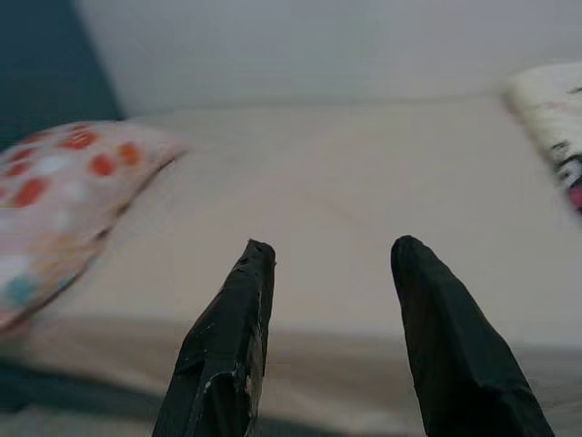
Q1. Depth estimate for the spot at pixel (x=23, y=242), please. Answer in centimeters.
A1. 62.5cm

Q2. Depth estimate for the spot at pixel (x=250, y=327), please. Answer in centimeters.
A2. 6.9cm

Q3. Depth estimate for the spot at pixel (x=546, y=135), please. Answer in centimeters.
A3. 77.6cm

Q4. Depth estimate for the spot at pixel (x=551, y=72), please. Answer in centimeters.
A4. 92.9cm

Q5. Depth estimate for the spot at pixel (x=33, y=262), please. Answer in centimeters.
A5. 61.9cm

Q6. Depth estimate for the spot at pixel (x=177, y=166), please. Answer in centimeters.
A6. 94.3cm

